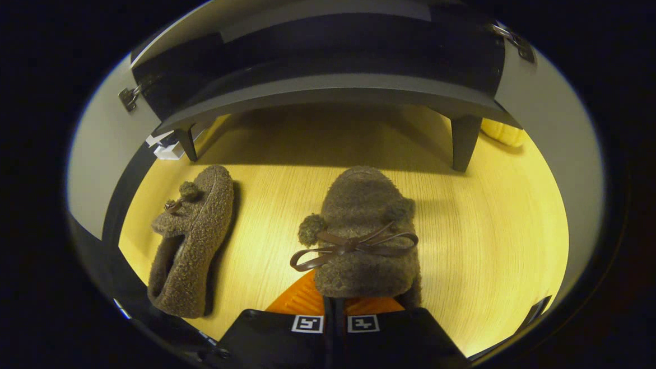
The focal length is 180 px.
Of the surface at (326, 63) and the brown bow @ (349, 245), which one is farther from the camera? the surface at (326, 63)
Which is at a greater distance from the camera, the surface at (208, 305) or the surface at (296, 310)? the surface at (208, 305)
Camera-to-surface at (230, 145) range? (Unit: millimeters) 302 mm
